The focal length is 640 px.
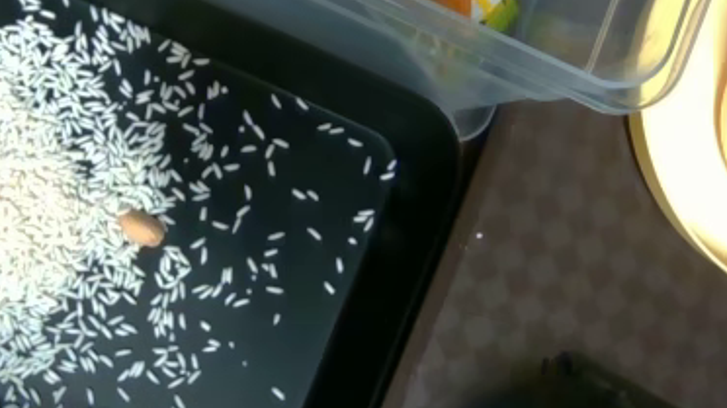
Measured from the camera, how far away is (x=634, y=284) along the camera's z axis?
1.010 feet

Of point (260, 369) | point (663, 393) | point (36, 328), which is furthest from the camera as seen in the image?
point (663, 393)

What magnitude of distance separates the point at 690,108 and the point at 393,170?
142mm

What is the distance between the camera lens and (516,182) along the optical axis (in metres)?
0.290

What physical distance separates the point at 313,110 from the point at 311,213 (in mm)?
42

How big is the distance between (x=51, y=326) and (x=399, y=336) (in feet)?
0.433

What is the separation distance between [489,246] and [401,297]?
5.5 centimetres

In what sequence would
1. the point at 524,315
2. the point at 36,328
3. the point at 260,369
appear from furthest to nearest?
the point at 524,315
the point at 260,369
the point at 36,328

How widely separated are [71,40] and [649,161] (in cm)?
25.4

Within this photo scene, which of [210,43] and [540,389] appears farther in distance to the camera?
[540,389]

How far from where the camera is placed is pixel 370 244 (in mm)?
268

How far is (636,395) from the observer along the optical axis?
8.5 cm

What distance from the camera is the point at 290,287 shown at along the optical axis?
0.847 feet

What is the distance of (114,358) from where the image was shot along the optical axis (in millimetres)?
237

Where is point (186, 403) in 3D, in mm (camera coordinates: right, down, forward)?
(-70, 78, 246)

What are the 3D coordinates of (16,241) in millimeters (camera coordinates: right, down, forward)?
(-131, 15, 225)

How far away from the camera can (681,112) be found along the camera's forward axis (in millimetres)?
306

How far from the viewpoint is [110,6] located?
233 mm

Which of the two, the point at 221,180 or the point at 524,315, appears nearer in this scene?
the point at 221,180

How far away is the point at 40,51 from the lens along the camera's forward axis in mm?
226

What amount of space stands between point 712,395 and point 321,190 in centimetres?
20.5

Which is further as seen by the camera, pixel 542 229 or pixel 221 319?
pixel 542 229

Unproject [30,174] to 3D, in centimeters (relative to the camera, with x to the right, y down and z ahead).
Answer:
(-12.7, -1.1, 22.6)
